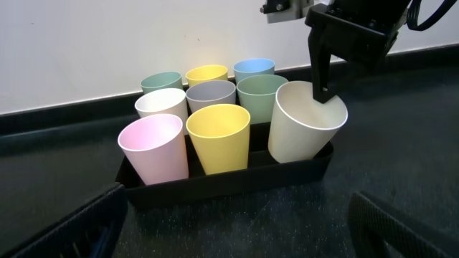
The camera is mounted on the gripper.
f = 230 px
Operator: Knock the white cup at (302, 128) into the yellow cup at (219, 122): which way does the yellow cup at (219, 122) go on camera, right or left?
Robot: Left.
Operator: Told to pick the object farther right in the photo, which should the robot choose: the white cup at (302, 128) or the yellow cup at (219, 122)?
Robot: The white cup.
